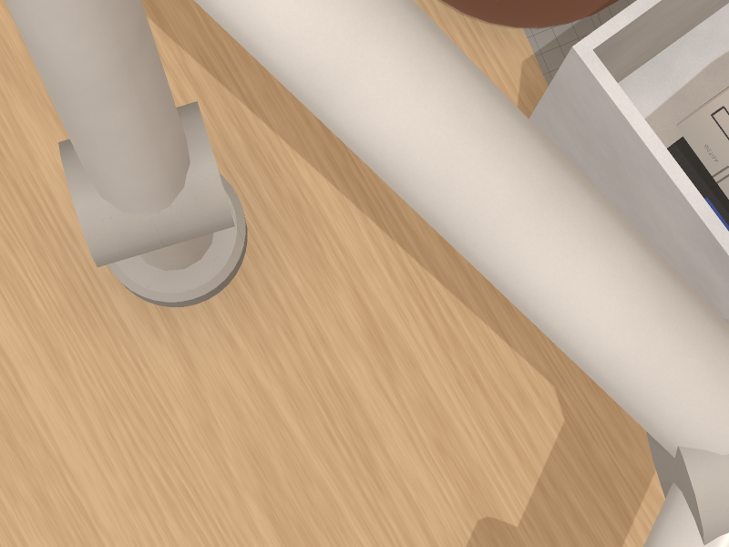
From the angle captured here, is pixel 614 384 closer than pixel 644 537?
Yes

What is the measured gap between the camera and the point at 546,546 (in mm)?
947

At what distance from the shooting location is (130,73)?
0.656 metres

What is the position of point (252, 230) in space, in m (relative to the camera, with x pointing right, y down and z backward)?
(-0.055, -0.021, -0.959)

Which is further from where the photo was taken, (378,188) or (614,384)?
(378,188)

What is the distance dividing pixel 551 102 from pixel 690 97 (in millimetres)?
156

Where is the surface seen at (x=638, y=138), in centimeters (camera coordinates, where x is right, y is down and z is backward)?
(10.5, -5.2, -74.9)

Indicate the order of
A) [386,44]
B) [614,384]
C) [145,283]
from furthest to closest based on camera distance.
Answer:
[145,283], [614,384], [386,44]

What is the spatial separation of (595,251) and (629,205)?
29.1cm

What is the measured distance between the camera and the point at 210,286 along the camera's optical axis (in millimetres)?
923

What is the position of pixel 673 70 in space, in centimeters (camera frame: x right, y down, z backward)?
(15.4, -10.1, -97.1)

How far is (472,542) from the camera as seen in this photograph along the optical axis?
3.104 ft

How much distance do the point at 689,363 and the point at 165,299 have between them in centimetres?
40.2

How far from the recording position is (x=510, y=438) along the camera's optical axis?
0.952 m

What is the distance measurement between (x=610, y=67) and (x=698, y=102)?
12.2 cm

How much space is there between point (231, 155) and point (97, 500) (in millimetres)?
181

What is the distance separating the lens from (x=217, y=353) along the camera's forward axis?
3.125ft

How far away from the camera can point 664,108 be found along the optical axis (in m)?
0.968

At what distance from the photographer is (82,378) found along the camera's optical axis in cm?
94.9

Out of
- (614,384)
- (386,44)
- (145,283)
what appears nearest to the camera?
(386,44)

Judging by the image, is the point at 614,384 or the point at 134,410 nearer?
the point at 614,384

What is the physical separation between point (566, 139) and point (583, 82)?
9.0 centimetres

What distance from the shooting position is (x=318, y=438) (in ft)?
3.115
